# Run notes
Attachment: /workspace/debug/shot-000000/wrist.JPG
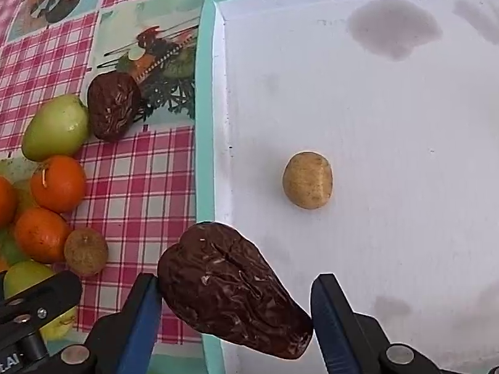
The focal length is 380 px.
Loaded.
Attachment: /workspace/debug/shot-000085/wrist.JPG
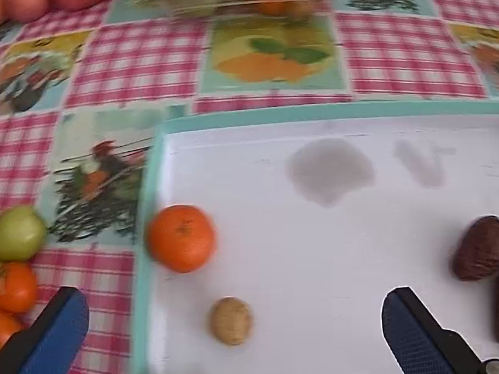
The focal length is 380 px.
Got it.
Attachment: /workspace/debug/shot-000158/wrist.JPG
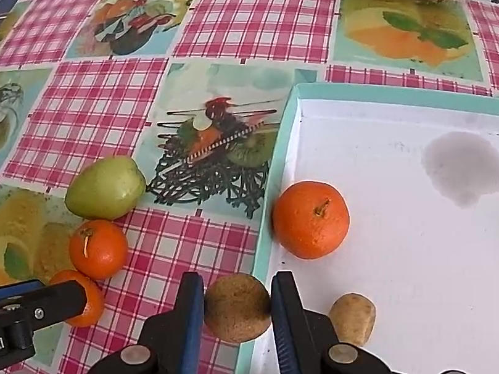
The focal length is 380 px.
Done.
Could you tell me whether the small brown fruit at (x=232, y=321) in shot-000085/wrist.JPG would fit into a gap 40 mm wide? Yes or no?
Yes.
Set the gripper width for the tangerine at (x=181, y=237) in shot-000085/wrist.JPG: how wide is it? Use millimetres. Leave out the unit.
41
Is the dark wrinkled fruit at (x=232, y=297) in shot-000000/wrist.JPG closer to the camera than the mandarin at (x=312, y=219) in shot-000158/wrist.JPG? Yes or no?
Yes.
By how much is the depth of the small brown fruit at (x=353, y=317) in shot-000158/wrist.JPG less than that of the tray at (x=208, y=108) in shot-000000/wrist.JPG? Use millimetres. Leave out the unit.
32
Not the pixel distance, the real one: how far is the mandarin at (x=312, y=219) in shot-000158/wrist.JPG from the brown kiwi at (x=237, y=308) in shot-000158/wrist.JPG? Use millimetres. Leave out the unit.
71
